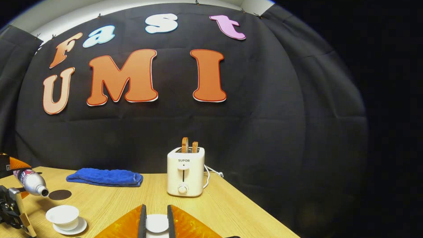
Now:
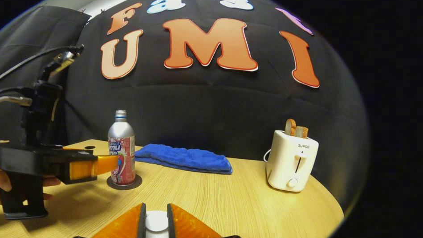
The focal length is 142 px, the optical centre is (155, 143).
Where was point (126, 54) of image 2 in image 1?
[61, 91]
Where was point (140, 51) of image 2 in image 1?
[71, 89]
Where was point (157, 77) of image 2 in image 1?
[82, 113]
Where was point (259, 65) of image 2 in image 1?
[160, 94]
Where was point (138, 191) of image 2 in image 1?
[67, 202]
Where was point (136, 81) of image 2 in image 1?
[68, 116]
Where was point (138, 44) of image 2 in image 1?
[70, 82]
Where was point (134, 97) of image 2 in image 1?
[67, 130]
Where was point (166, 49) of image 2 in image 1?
[89, 87]
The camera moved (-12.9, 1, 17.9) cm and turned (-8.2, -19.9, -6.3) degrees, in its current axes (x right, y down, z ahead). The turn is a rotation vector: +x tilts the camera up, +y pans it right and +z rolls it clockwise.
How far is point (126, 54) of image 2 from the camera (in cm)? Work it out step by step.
Match in image 1: (61, 91)
Lens distortion: too large to triangulate
Estimated depth ≈ 59.5 cm
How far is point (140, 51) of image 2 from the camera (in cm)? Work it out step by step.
Match in image 1: (71, 89)
Lens distortion: too large to triangulate
Estimated depth ≈ 55.1 cm
